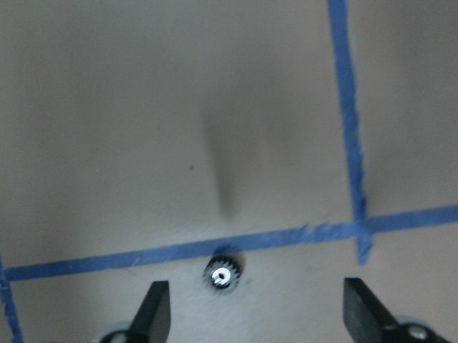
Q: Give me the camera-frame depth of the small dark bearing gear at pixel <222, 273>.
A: 20.9 cm
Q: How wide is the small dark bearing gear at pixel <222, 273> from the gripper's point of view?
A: 2.1 cm
